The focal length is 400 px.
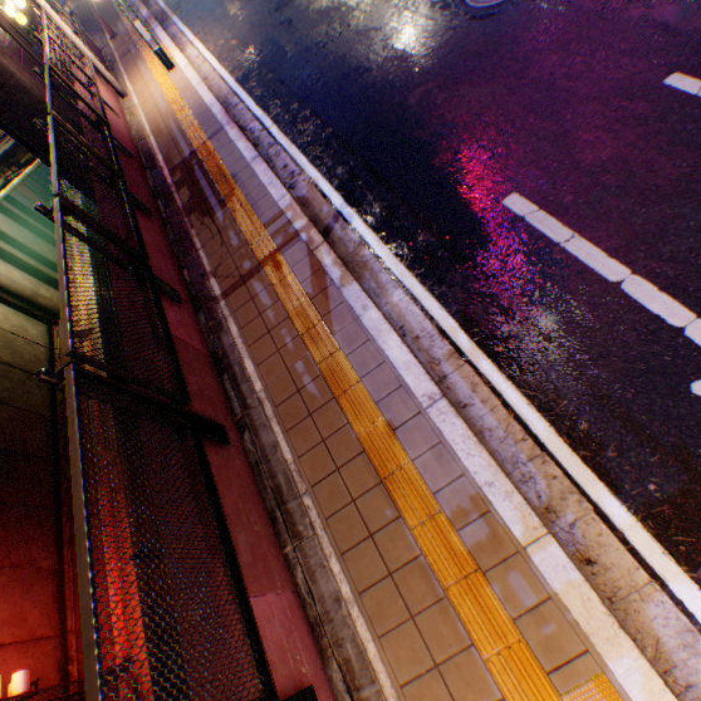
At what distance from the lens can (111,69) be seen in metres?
12.5

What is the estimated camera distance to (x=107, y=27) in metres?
13.7

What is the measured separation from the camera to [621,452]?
3.34m

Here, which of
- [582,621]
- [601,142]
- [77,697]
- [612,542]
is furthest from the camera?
[77,697]

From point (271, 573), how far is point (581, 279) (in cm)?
402

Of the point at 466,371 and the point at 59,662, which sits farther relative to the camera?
the point at 59,662

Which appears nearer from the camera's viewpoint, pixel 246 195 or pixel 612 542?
pixel 612 542

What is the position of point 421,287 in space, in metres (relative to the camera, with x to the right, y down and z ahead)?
(0.83, -0.74, 4.79)

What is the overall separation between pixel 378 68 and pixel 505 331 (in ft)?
18.4

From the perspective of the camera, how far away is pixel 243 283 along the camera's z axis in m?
5.76

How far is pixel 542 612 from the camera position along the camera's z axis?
293cm

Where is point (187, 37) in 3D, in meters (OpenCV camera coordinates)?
(-4.73, -9.07, 11.62)

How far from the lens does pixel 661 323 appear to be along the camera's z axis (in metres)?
3.64

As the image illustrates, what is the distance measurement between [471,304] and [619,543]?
248 cm

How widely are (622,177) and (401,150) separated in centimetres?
286

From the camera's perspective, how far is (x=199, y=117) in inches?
339

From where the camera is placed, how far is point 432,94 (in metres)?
6.17

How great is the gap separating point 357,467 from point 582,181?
3.95 metres

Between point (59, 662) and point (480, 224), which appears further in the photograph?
point (59, 662)

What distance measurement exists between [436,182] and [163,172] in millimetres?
5885

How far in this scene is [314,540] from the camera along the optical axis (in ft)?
12.4

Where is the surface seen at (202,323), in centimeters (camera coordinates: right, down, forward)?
(-211, -38, 567)

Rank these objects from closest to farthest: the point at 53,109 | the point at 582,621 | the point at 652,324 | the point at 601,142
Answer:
the point at 582,621, the point at 652,324, the point at 601,142, the point at 53,109
